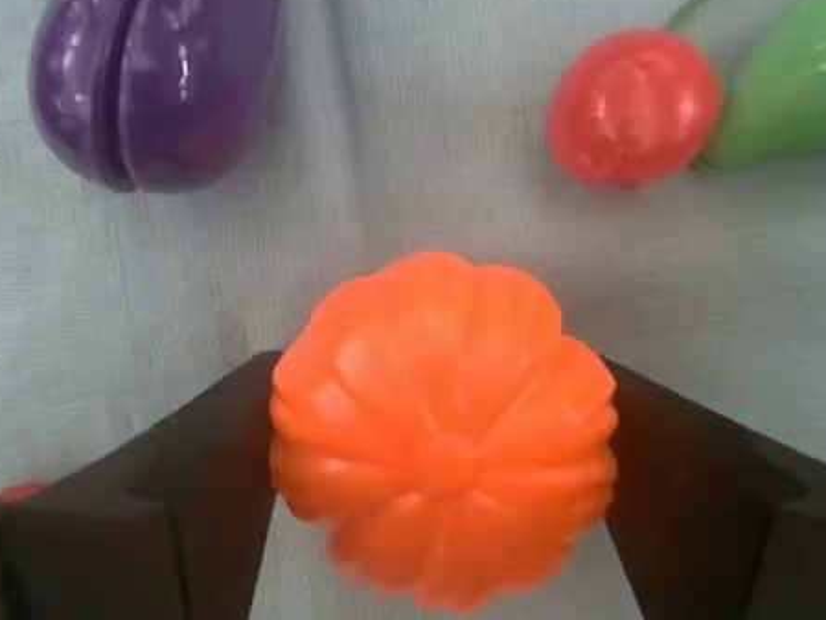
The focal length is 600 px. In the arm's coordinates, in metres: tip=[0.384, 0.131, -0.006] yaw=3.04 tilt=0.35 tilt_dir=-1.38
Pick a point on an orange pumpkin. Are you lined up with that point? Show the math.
Orange pumpkin: at (438, 425)
Where the gripper would land: (443, 390)
Offset right in the image ≈ 0.000 m
Offset up in the image ≈ 0.001 m
Image right, in the arm's axes = (cos(yaw), sin(yaw)) = (cos(3.04), sin(3.04)) = (-0.995, 0.101)
Image up, in the arm's axes = (-sin(yaw), cos(yaw)) = (-0.101, -0.995)
Move = offset right × image right + offset up × image up = 0.000 × (-0.995, 0.101) + 0.001 × (-0.101, -0.995) = (0.000, -0.001) m
Target = tip + move = (0.384, 0.131) + (0.000, -0.001) = (0.384, 0.130) m
Distance to move = √(0.000² + (-0.001)²) = 0.001 m
Lined up (within 0.02 m)? 0.001 < 0.02, so yes
